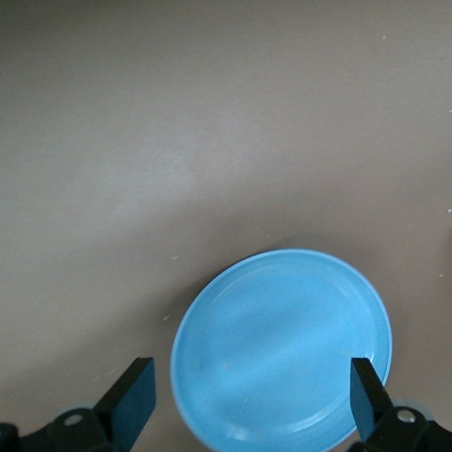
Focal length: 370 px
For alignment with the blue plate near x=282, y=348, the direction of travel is right.
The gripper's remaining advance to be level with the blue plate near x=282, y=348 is 16.8 centimeters.
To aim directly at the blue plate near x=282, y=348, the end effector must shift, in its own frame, down.
